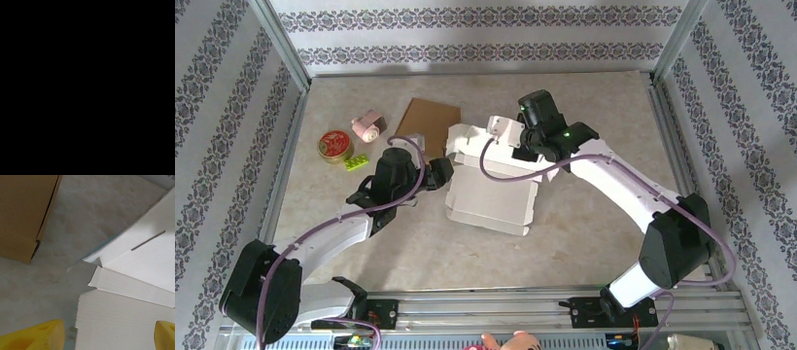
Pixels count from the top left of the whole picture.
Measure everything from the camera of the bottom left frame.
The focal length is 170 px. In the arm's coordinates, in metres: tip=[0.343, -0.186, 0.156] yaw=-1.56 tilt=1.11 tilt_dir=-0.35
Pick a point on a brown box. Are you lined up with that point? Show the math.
Brown box: pixel (15, 208)
Where the gripper would land if lowered vertically: (40, 347)
Gap right in the image ≈ -0.074 m
Gap up in the image ≈ 0.137 m
Image right, in the arm's axes = (cos(yaw), sin(yaw)) = (cos(-1.56), sin(-1.56)) = (0.011, -1.000)
Image up, in the arm's axes = (-sin(yaw), cos(yaw)) = (1.000, 0.011)
Move = gap right * image right + gap up * image up = -0.074 * (0.011, -1.000) + 0.137 * (1.000, 0.011) = (0.136, 0.076) m
New position = tip + move = (0.343, -0.186) + (0.136, 0.076) = (0.479, -0.110) m
Length of the move = sqrt(0.136^2 + 0.076^2) = 0.156 m
Lined up (within 0.02 m)? 0.156 >= 0.02, so no
